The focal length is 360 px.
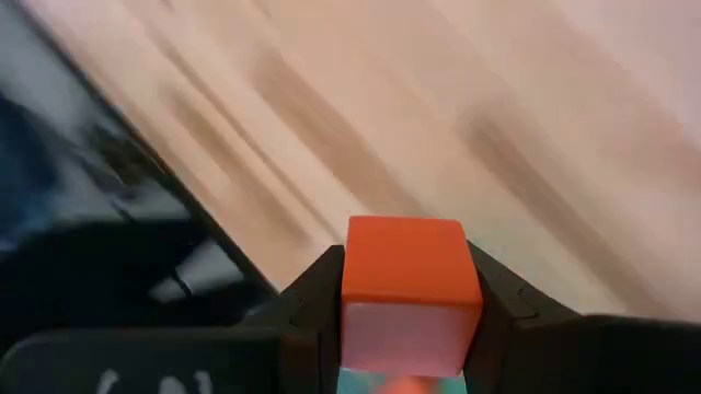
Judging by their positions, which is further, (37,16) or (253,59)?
(37,16)

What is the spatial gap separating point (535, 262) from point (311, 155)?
0.183 meters

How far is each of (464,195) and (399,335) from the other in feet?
0.595

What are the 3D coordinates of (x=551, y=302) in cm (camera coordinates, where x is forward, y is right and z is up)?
(6.9, 3.8, -2.0)

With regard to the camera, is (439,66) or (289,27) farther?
(289,27)

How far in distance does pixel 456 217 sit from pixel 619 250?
97 millimetres

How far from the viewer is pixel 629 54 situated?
185mm

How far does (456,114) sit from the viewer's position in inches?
9.15

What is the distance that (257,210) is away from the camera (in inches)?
13.25

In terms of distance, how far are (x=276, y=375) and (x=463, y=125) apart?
0.707 ft

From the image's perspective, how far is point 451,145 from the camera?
9.40 inches

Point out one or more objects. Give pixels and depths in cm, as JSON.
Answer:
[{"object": "red block", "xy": [411, 274], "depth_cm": 7.9}]

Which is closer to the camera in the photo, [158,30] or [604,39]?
[604,39]

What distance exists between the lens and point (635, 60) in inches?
7.27

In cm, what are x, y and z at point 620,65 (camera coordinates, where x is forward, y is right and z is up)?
(18.8, 14.1, 7.2)

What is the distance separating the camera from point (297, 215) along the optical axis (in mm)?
315

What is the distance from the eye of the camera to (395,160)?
0.260m

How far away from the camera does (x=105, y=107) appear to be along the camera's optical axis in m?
0.402
